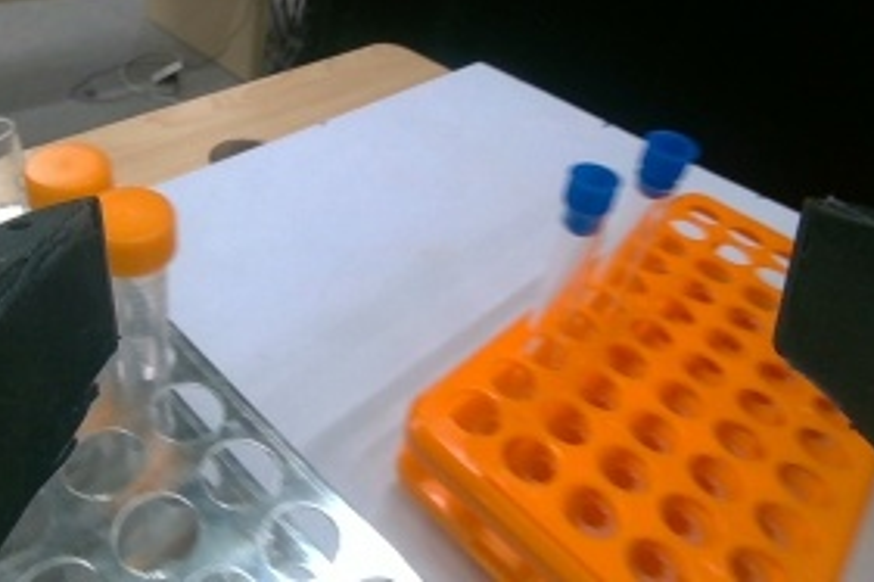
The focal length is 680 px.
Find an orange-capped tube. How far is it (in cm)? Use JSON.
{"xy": [69, 166], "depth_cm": 16.7}
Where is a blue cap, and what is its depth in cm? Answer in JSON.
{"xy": [673, 150], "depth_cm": 22.6}
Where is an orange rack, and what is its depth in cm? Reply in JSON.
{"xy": [626, 449], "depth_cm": 22.3}
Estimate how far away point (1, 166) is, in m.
0.202
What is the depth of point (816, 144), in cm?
97.5
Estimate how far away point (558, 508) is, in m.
0.201
